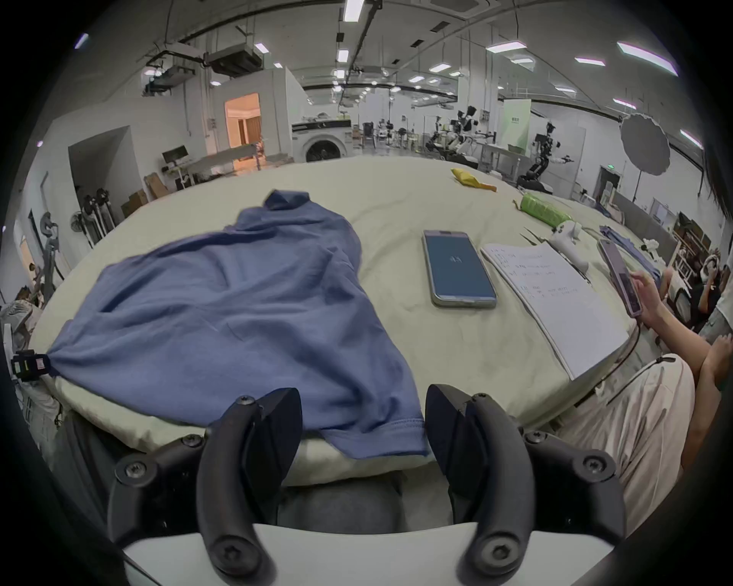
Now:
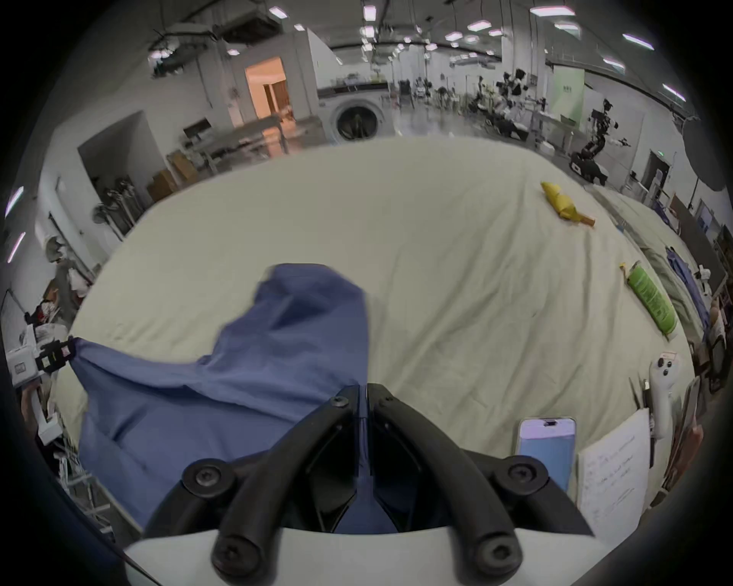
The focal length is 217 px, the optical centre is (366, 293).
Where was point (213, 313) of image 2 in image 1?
[227, 225]
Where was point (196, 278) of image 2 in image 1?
[210, 218]
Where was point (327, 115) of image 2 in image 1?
[298, 147]
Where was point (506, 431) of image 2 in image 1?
[415, 240]
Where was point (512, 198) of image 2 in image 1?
[428, 178]
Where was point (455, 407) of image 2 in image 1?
[380, 232]
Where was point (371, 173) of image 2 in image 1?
[333, 172]
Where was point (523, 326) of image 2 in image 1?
[422, 212]
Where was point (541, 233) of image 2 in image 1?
[443, 189]
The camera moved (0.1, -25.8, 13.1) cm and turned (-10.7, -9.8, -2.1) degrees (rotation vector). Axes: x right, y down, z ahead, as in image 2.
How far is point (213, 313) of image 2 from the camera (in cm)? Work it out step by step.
Same point in image 1: (227, 225)
Lens distortion: too large to triangulate
Estimated depth ≈ 26.7 cm
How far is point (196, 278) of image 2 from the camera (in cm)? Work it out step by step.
Same point in image 1: (210, 218)
Lens distortion: too large to triangulate
Estimated depth ≈ 31.9 cm
